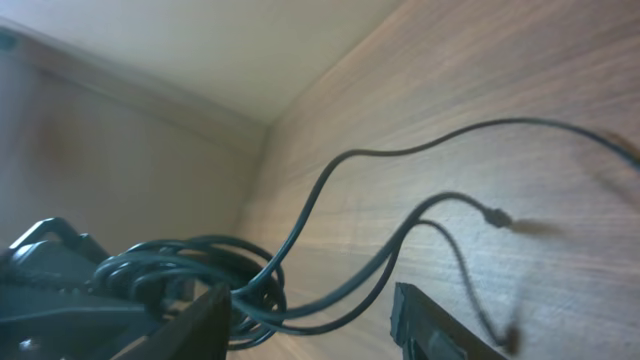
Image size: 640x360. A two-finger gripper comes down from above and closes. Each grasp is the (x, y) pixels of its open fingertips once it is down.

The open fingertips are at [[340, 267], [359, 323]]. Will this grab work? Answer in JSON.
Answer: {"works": true}

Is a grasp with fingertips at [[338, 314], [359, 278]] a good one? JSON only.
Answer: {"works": true}

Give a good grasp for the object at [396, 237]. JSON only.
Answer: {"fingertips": [[342, 278], [357, 322]]}

